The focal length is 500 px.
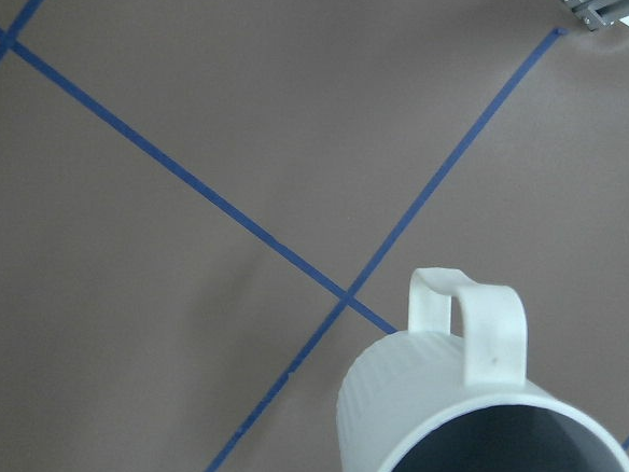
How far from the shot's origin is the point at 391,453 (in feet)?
0.49

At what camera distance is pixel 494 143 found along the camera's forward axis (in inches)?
20.53

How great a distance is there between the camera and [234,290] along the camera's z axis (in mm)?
515

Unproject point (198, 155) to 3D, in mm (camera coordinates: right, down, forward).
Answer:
(-113, -78, 492)

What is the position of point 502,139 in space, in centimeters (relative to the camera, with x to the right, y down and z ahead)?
(19.6, -10.1, 52.2)

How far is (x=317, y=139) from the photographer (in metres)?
0.50

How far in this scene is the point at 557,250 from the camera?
54.8cm

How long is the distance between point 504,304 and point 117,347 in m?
0.44

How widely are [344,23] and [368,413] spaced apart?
41.0 cm

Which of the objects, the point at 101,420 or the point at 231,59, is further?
the point at 101,420

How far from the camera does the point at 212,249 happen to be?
50.7cm

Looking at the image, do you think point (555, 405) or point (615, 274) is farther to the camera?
point (615, 274)

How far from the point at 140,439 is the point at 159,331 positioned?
4.75 inches

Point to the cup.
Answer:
(484, 415)

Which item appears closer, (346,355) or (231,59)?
(231,59)

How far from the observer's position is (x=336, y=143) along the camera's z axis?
0.51 meters

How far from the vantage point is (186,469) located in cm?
53.8

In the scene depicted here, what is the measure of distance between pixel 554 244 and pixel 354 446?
0.45 meters
